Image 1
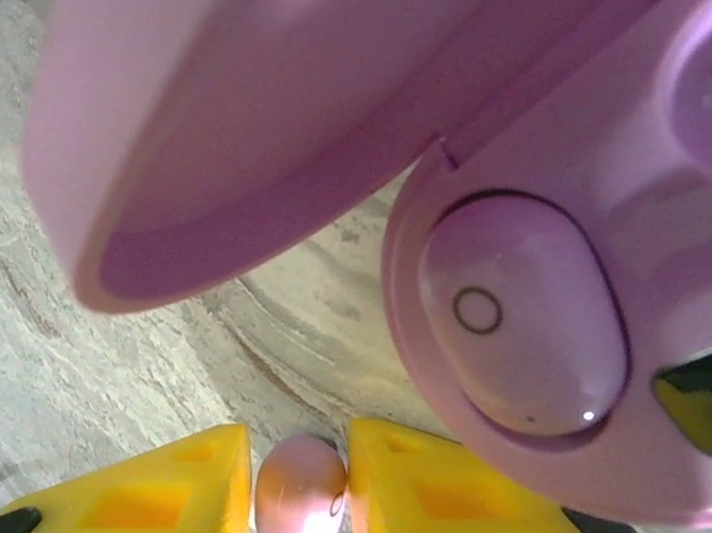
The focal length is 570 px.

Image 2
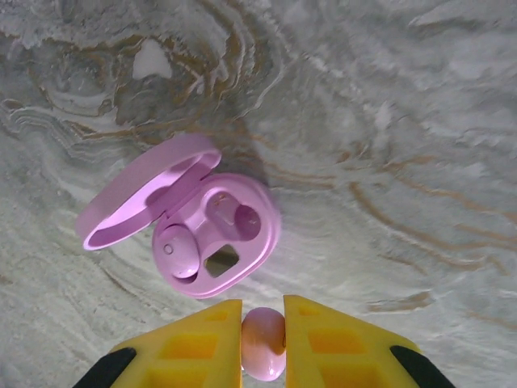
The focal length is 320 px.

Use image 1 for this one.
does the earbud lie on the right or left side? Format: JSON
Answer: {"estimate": "right"}
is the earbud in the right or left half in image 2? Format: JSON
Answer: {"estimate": "left"}
